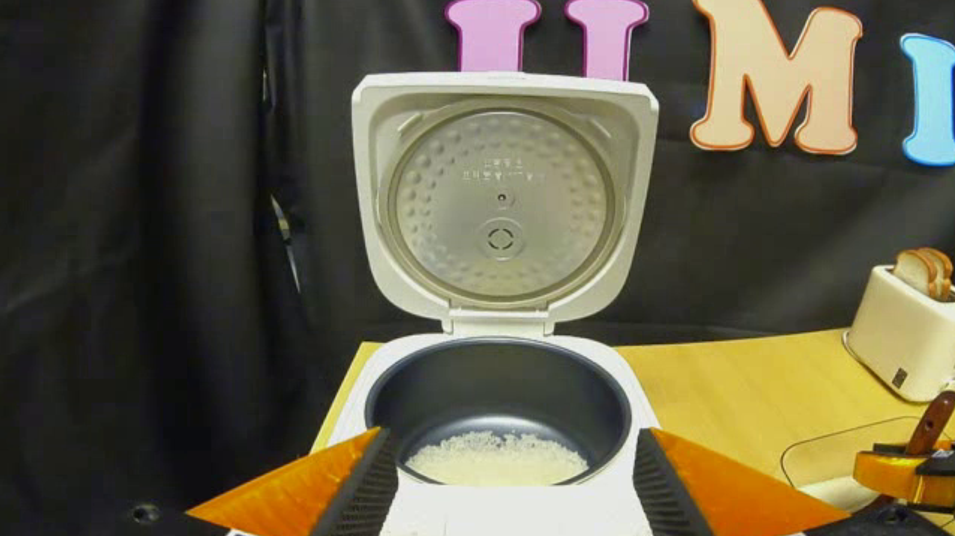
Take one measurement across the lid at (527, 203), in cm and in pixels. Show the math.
Physical span: about 22.7 cm
Opposite edges: (359, 203), (642, 203)
Span in pixels = 642 - 359 = 283 px
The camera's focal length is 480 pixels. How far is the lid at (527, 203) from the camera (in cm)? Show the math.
Distance = focal length * physical span / span in pixels = 480 * 22.7 / 283 = 38.5 cm
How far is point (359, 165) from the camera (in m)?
0.350
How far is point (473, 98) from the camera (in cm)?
32.5
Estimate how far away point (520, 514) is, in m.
0.203
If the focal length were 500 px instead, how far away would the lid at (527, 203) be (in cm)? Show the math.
Distance = focal length * physical span / span in pixels = 500 * 22.7 / 283 = 40.1 cm
